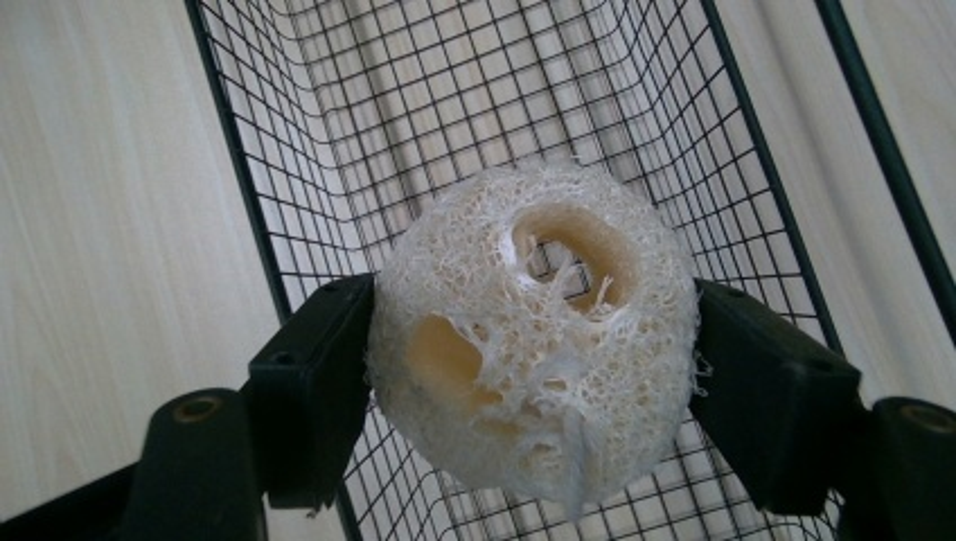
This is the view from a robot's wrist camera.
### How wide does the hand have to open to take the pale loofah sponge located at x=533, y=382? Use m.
0.057m or so.

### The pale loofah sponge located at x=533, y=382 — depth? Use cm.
Somewhere near 7.8cm.

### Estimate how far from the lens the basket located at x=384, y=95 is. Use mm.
Depth: 228mm.

